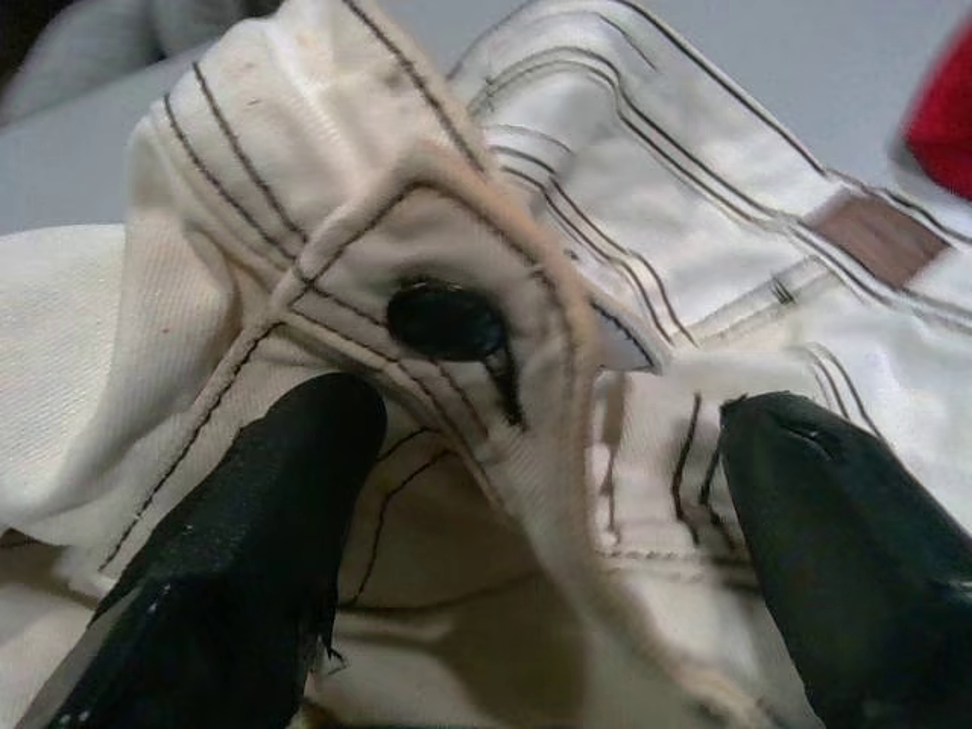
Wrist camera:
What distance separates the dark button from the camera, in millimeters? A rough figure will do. 79 mm.
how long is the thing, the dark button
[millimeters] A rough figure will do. 15 mm.
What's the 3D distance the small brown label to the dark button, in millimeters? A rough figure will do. 175 mm.
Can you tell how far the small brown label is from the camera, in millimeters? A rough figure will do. 193 mm.
